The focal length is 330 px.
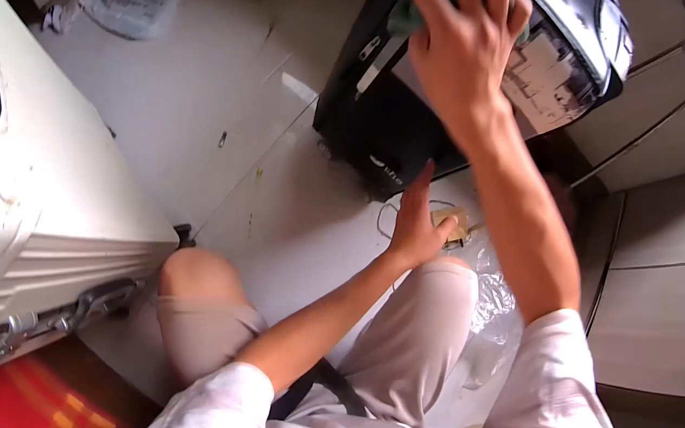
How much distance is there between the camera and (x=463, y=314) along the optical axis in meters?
0.491

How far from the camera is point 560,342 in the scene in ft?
0.813

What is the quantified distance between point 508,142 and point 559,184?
87.3 centimetres

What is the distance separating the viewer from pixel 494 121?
0.245 meters

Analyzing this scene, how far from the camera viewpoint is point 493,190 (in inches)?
10.94

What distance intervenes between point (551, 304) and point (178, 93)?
2.911 ft

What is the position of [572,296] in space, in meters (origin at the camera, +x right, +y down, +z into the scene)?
(0.235, 0.093, 0.277)

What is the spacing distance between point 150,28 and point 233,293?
800 mm

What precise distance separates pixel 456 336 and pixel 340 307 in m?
0.218

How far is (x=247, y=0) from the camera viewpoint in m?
0.813

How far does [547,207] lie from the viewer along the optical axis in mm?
266

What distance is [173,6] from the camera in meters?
0.746

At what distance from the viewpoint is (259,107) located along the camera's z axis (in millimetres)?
816

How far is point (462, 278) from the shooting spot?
483 millimetres

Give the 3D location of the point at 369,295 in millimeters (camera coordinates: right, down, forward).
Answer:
(35, 107, 425)

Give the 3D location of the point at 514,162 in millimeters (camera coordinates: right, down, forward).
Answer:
(148, -41, 257)

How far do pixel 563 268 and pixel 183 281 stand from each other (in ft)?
1.364
